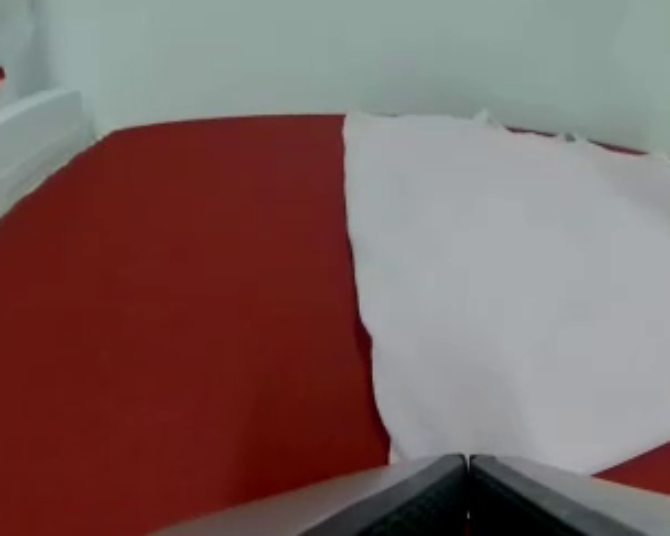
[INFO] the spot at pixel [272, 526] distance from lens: 3 inches
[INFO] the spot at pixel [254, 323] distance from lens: 7 inches
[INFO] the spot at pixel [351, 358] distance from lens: 6 inches
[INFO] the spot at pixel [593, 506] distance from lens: 2 inches
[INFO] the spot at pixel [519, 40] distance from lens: 17 inches
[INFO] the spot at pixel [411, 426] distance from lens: 4 inches
